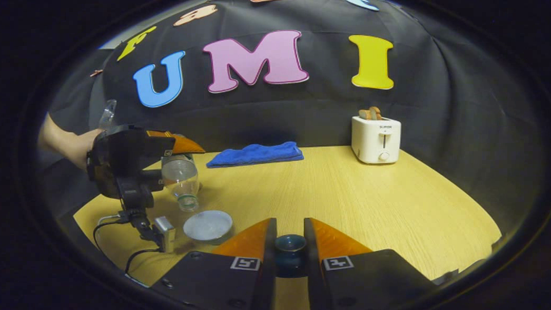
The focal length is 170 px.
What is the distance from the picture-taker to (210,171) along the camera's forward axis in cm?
60.4

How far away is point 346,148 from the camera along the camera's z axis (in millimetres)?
654

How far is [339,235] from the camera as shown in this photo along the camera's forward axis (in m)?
0.10

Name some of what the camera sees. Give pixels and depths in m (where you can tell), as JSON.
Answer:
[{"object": "small metal box", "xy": [164, 229]}, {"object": "bottle", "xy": [181, 176]}, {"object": "folded blue towel", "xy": [255, 154], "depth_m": 0.662}, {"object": "wooden table", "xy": [362, 203], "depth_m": 0.311}, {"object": "white toaster", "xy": [383, 138], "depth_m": 0.409}, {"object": "teacup lid", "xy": [289, 248], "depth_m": 0.096}]

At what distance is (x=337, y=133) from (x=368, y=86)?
255 mm

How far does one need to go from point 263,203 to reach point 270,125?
400mm

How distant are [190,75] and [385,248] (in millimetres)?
869

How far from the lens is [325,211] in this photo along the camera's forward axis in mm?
313

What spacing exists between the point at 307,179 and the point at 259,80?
1.456 ft

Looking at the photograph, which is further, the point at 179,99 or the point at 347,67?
the point at 179,99

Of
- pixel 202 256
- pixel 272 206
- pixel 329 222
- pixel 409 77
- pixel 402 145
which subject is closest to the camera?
pixel 202 256

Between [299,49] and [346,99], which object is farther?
[346,99]

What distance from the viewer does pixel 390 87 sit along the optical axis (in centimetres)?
49.1

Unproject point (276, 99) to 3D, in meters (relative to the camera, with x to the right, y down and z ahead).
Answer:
(0.002, -0.239, 0.614)

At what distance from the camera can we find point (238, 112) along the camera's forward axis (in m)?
0.66

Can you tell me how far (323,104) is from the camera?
59.8cm

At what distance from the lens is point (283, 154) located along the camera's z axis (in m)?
0.61

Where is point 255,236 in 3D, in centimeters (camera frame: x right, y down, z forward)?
(-1.5, 6.5, 10.5)
